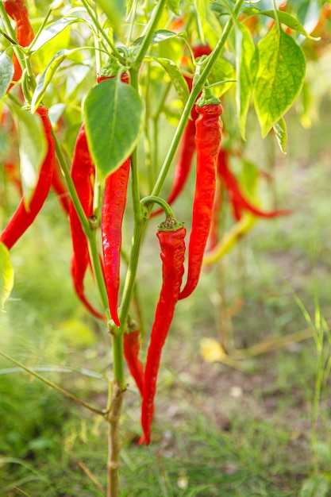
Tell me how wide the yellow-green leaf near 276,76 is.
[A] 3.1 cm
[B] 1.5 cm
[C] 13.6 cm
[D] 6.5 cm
[A] 3.1 cm
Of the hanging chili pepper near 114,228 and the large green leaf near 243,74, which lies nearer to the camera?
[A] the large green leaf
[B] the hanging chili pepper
[A] the large green leaf
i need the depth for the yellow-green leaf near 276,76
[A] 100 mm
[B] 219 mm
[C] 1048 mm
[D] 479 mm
[D] 479 mm
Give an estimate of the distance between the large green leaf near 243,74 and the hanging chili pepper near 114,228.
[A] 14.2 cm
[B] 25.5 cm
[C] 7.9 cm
[A] 14.2 cm
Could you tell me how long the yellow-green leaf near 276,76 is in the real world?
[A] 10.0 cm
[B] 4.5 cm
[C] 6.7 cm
[C] 6.7 cm
